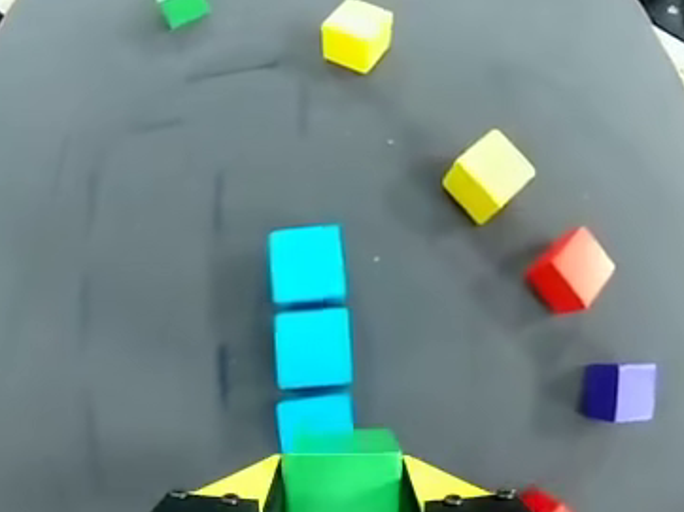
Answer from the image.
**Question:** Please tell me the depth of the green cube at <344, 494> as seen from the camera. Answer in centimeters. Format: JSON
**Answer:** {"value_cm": 8.5}

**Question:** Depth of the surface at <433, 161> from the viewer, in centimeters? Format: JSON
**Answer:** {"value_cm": 21.1}

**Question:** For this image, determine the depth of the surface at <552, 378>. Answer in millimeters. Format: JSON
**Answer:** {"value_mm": 183}

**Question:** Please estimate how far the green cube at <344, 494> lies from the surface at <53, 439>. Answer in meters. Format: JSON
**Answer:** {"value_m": 0.198}

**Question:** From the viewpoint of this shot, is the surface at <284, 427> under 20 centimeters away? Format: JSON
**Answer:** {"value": true}

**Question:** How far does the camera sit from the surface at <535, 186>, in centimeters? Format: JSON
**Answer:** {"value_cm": 21.0}

